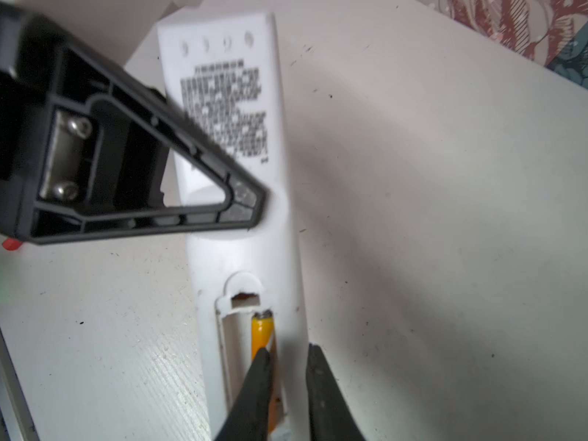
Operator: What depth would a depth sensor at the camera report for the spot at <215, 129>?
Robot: approx. 3.8 in
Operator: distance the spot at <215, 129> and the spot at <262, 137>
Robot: approx. 0.7 in
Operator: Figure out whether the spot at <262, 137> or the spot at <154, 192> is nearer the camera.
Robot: the spot at <262, 137>
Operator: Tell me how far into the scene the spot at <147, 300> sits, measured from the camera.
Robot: approx. 9.8 in
